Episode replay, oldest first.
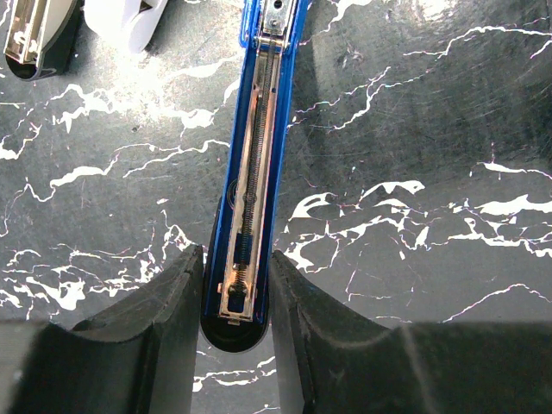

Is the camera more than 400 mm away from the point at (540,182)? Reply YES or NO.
NO

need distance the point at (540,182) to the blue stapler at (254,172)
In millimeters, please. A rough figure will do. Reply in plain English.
My estimate is 162 mm.

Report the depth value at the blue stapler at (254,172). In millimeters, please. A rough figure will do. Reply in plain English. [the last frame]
Around 154 mm.

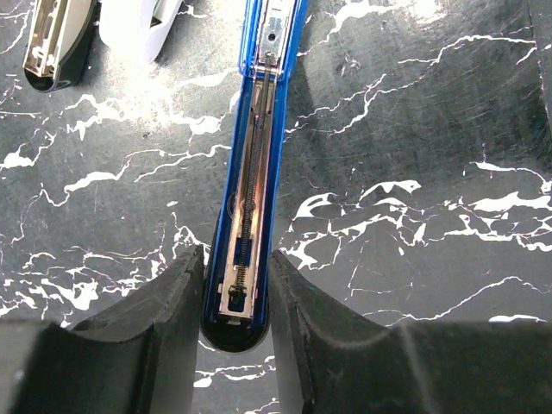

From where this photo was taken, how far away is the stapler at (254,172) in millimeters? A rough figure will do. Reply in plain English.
Maybe 157 mm.

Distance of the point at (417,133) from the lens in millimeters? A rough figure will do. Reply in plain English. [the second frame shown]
The point at (417,133) sits about 226 mm away.

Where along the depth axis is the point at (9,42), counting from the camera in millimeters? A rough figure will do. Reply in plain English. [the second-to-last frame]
199 mm, roughly.

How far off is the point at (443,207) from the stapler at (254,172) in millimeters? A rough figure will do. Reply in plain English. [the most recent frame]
Close to 139 mm.

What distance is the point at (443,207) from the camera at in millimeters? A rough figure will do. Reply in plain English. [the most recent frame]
The camera is 238 mm from the point at (443,207).

